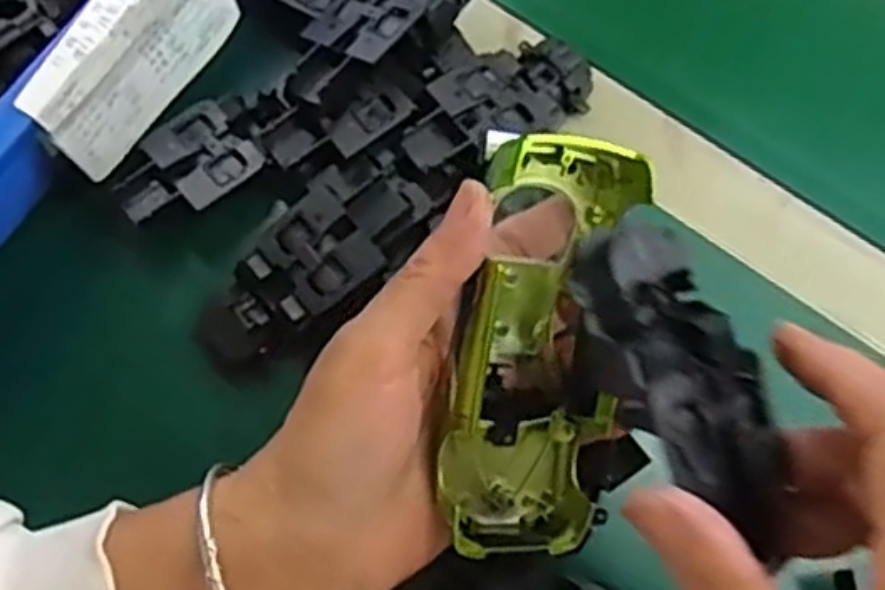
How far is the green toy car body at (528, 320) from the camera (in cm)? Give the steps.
Edges: (563, 134), (520, 554)
Actual size ~ 13.7 cm
Size in pixels = sqrt((563 - 520)**2 + (554 - 134)**2) = 422 px
Focal length ~ 960 px
Distance from the camera = focal length * actual size / size in pixels = 960 * 13.7 / 422 = 31.2 cm
